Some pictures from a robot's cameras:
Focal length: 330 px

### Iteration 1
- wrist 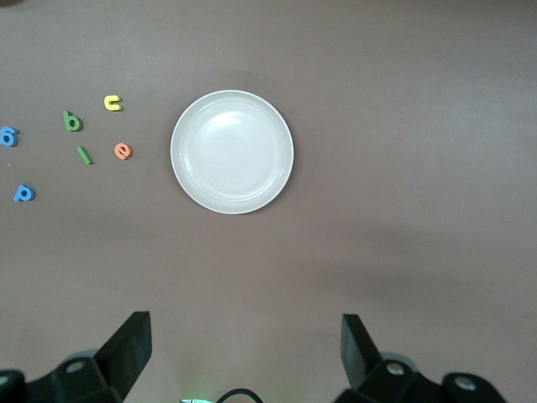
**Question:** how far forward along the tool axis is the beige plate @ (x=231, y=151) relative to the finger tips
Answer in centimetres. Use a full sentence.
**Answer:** Measured along the approach axis, the fingertips are short of the beige plate @ (x=231, y=151) by 39.4 cm.


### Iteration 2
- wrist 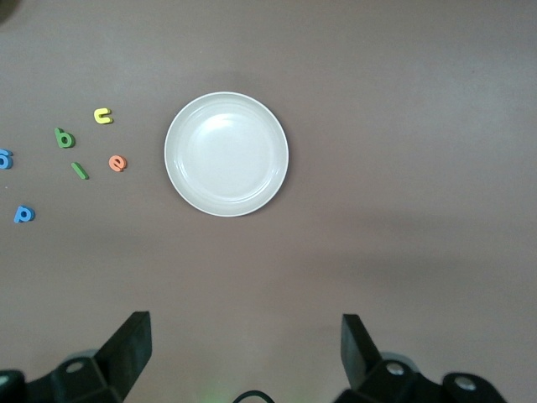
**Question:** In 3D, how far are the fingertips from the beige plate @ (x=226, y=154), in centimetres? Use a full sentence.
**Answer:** The distance separating the beige plate @ (x=226, y=154) from the fingertips is 40.5 cm.


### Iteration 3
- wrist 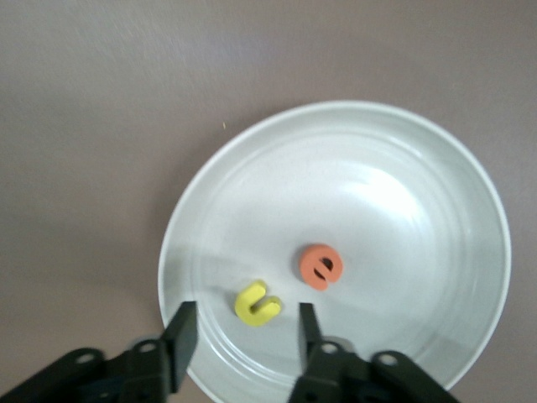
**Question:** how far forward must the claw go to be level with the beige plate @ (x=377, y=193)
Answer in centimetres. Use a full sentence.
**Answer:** The remaining forward travel before the fingers are even with the beige plate @ (x=377, y=193) is 3.5 cm.

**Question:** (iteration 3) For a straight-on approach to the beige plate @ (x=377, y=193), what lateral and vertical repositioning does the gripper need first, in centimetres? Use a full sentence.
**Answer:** The sideways and vertical offset from the gripper's axis to the beige plate @ (x=377, y=193) is 7.5 cm to the right and 6.2 cm up.

